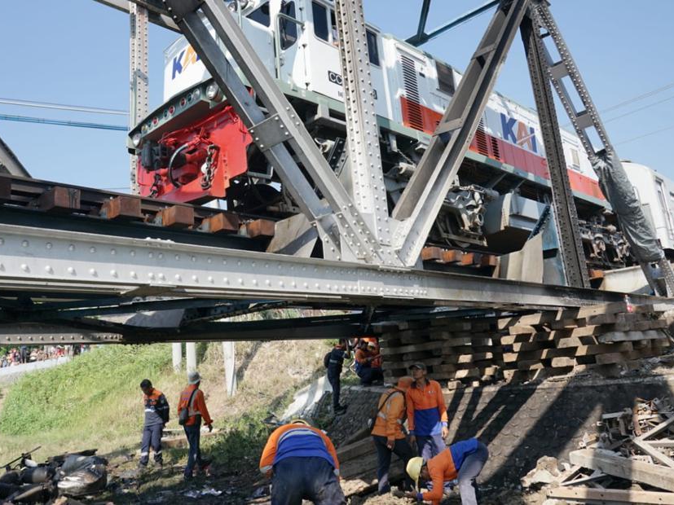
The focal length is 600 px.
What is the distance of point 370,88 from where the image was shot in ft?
15.3

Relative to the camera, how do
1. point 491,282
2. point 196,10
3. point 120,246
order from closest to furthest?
point 120,246, point 196,10, point 491,282

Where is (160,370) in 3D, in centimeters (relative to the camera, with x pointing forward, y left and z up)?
(2114, 637, -424)

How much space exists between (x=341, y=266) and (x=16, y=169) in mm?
2676

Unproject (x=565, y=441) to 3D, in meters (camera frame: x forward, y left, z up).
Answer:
(7.09, -2.63, -2.19)

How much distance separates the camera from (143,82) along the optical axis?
719 centimetres

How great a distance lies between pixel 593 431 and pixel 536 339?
1416mm

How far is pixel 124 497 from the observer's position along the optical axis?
8057mm

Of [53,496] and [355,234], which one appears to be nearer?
[355,234]

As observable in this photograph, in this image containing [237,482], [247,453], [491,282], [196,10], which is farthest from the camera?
[247,453]

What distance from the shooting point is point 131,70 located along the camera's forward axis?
7195mm

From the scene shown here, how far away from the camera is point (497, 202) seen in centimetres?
1009

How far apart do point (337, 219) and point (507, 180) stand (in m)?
8.07

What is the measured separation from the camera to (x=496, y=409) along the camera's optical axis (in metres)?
8.26

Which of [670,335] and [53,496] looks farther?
[670,335]

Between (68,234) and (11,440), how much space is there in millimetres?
18845

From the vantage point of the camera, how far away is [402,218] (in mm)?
4913

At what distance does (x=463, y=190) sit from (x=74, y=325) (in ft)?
19.8

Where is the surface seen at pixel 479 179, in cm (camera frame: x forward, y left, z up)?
(1105, -258, 133)

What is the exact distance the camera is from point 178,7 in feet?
12.6

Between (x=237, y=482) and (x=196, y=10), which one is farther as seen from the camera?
(x=237, y=482)

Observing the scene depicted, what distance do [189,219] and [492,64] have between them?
11.5ft

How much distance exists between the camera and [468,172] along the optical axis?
1057 centimetres
